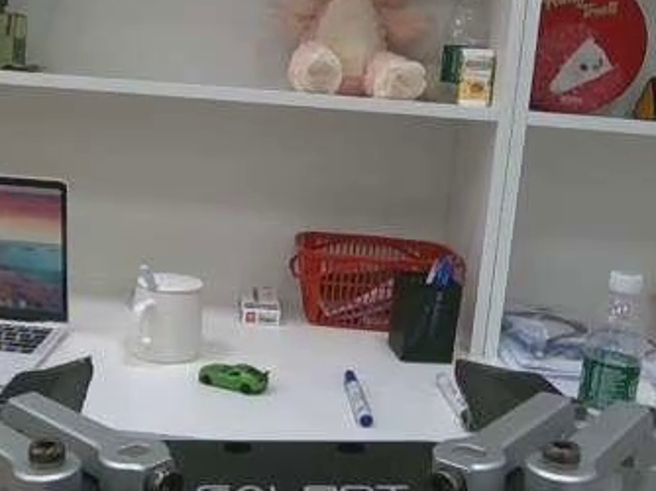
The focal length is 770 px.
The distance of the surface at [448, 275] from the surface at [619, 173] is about 43 centimeters.
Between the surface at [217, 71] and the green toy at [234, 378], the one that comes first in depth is the green toy at [234, 378].
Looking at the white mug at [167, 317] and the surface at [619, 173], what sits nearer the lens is the white mug at [167, 317].
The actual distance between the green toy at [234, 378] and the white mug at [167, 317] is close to 12 centimeters.
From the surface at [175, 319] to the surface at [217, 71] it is 49 centimeters.
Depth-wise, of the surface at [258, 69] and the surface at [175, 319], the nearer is the surface at [175, 319].
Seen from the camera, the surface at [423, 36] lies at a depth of 116 centimeters.
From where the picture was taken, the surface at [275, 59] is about 126 centimeters away.
